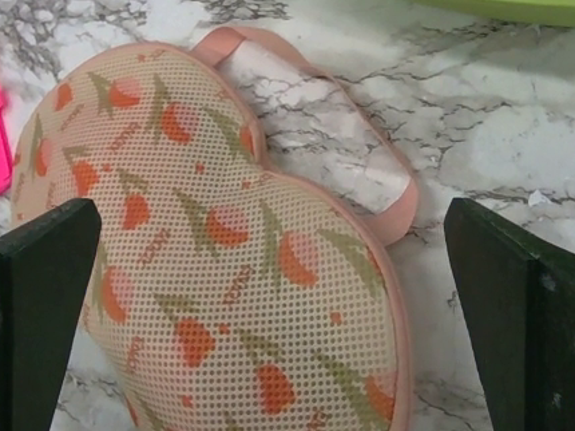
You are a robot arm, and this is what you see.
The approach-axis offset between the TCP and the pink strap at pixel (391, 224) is 8 cm.
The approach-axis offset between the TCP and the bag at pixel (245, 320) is 3 cm.
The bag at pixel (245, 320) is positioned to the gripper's left.
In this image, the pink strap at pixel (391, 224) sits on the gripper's right.
